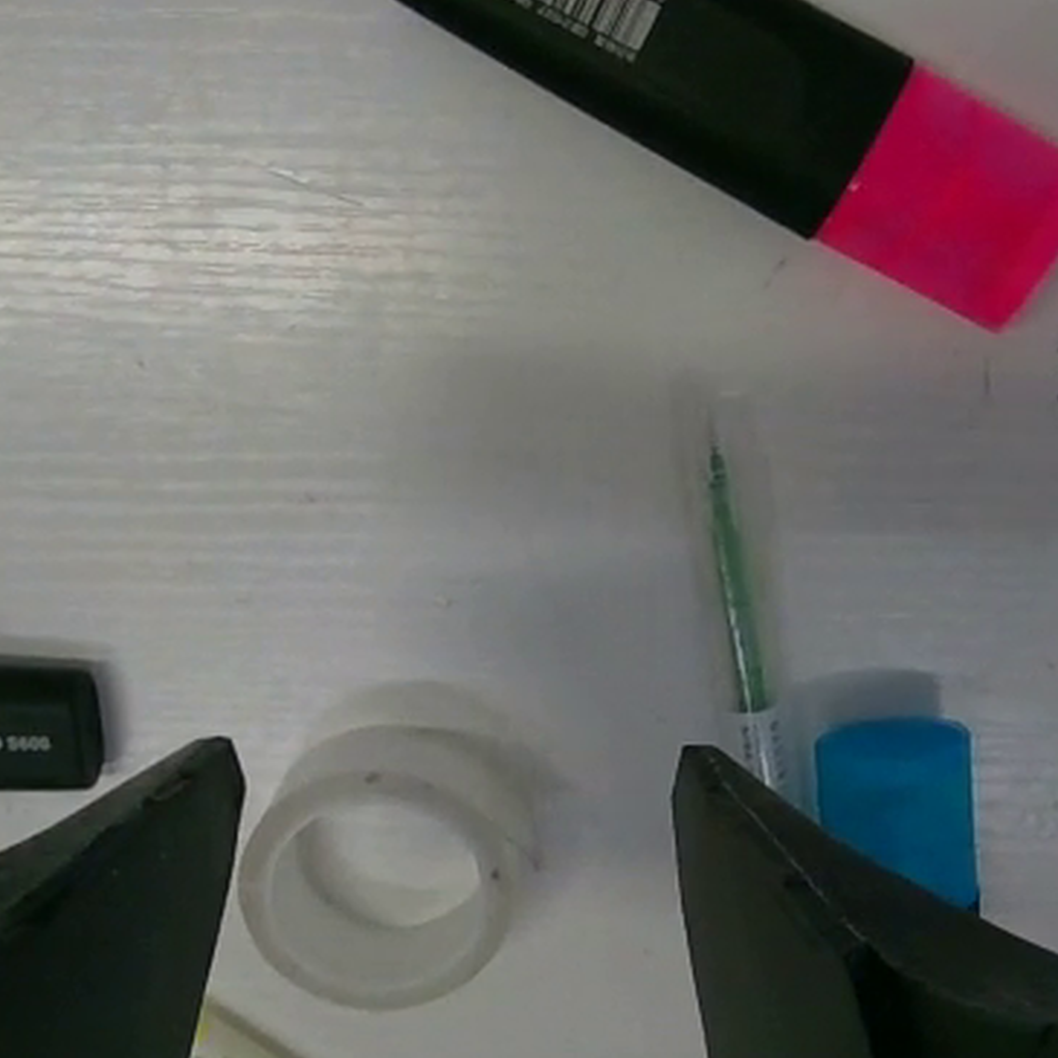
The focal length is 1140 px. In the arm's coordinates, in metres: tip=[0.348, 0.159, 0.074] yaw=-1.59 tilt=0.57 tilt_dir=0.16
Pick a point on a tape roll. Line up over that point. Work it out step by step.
Tape roll: pixel (357, 960)
Where the gripper would land: (504, 634)
Offset right in the image ~ -0.030 m
Offset up in the image ~ -0.071 m
Image right, in the arm's axes = (cos(yaw), sin(yaw)) = (cos(-1.59), sin(-1.59)) = (-0.019, -1.000)
Image up, in the arm's axes = (-sin(yaw), cos(yaw)) = (1.000, -0.019)
Move = offset right * image right + offset up * image up = -0.030 * (-0.019, -1.000) + (-0.071) * (1.000, -0.019) = (-0.070, 0.031) m
Target = tip + move = (0.348, 0.159) + (-0.070, 0.031) = (0.278, 0.190) m
Length of the move = sqrt((-0.070)**2 + 0.031**2) = 0.077 m
Lined up before the move (within 0.02 m)? 0.077 >= 0.02, so no
